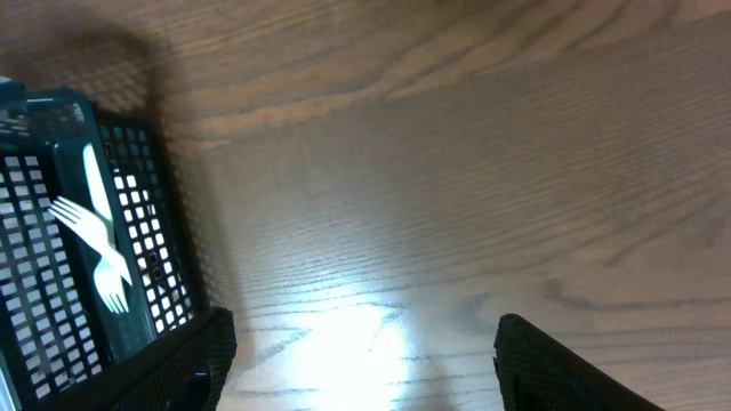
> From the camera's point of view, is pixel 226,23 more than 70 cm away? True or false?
false
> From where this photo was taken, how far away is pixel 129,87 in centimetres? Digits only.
32.3
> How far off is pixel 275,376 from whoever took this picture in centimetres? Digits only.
35.1
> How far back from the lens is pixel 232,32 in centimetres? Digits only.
30.8
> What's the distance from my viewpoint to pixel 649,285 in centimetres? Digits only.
30.7
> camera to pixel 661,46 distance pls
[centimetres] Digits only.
28.1
